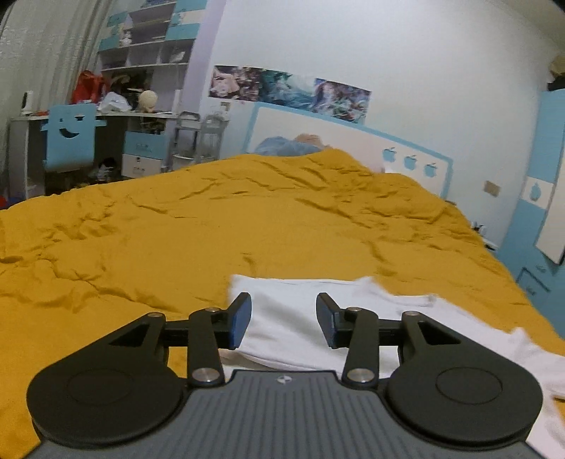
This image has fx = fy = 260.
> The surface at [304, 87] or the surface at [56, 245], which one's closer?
The surface at [56, 245]
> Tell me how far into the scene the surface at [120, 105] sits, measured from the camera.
1640 millimetres
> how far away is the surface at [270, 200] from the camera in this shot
932 millimetres
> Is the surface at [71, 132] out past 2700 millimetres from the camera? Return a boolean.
False
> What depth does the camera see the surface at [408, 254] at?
721 millimetres
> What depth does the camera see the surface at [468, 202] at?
1626 millimetres
